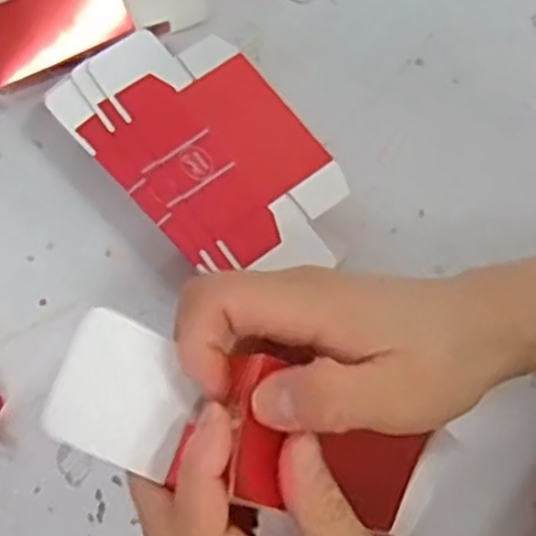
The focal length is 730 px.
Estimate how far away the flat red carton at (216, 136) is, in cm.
41.1
